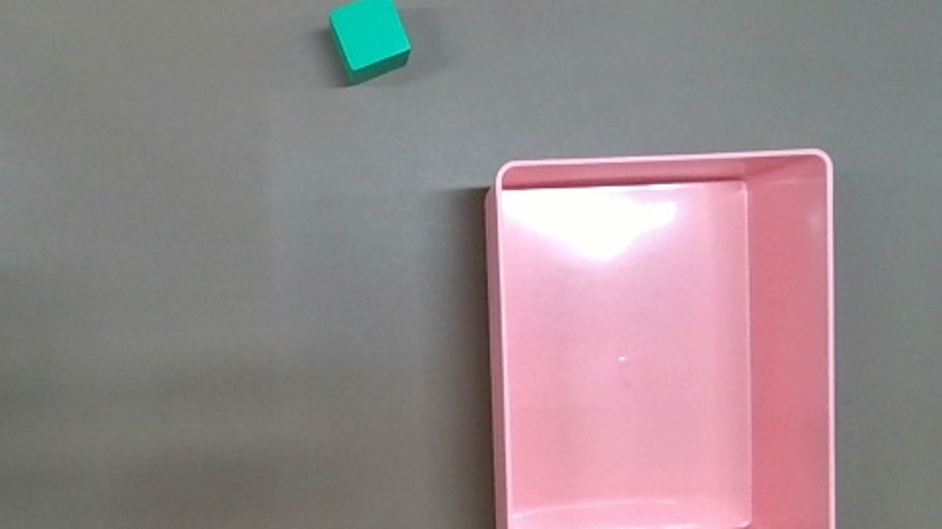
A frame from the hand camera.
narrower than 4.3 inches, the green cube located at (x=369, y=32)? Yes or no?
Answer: Yes
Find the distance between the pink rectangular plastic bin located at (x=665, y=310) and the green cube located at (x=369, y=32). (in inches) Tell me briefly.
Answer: Straight line: 13.1 inches.
